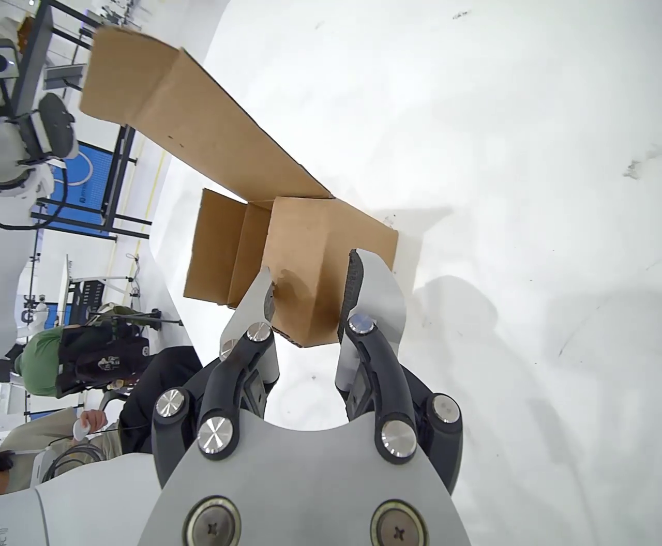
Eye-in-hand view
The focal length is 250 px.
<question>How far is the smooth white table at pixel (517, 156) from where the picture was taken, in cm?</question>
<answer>Roughly 13.3cm.</answer>
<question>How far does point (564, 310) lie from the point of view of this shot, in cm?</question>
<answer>Around 11.2cm.</answer>
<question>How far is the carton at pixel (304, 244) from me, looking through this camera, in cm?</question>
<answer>Looks like 13.1cm.</answer>
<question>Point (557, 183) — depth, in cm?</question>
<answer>Somewhere near 11.9cm.</answer>
